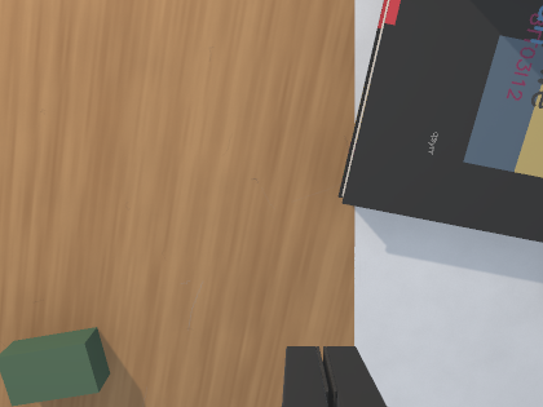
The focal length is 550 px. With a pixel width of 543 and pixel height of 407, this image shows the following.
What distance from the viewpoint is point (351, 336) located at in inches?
13.92

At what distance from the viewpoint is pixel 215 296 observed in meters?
0.35

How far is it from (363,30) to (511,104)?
0.291ft

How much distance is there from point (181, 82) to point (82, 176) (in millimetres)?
84

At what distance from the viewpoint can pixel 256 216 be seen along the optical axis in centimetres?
33.9

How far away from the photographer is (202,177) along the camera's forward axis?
0.34m

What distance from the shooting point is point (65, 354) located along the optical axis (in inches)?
13.04

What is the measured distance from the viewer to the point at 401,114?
0.996 ft

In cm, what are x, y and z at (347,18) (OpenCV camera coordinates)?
(4.2, -10.2, 31.7)

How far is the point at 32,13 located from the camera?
31.8cm

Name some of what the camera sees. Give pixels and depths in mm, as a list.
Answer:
- block [53,367]: 333 mm
- book [515,115]: 303 mm

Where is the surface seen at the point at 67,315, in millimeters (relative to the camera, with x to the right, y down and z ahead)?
(-133, 73, 353)

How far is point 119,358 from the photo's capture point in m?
0.36
